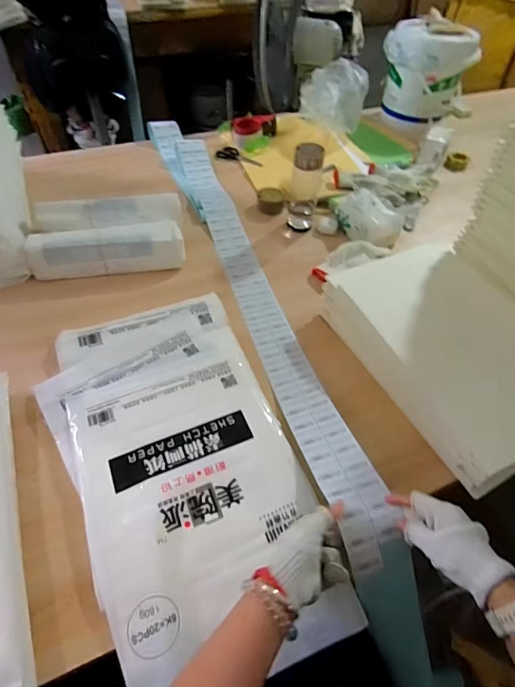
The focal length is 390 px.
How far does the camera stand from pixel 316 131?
115.1 cm

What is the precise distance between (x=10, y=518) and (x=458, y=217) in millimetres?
1103

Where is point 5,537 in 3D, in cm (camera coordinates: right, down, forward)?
(-30.5, 23.5, 46.7)

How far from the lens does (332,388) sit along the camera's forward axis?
65.9cm

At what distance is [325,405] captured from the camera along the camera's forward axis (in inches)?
24.61

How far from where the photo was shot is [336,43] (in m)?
1.24

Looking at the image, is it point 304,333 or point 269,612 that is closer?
point 269,612

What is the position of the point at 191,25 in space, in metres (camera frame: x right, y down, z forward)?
(-0.370, -1.779, 2.167)

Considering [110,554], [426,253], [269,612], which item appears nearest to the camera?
[269,612]

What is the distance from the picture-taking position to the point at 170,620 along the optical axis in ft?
1.46

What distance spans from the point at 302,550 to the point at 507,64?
97.17 inches

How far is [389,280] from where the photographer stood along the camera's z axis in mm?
722

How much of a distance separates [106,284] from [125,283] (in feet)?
0.12

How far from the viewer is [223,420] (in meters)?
0.60

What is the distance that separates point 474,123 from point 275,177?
79.4 cm

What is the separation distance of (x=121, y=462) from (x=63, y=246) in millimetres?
456

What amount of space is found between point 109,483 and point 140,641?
187mm

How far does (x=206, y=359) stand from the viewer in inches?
26.87

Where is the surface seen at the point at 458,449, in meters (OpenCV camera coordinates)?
(0.275, 0.145, 0.531)

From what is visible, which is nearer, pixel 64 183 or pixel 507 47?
pixel 64 183

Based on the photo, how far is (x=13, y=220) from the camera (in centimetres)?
78.5

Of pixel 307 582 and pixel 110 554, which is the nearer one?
pixel 307 582

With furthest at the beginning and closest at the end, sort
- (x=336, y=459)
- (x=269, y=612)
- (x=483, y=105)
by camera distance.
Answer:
(x=483, y=105) → (x=336, y=459) → (x=269, y=612)
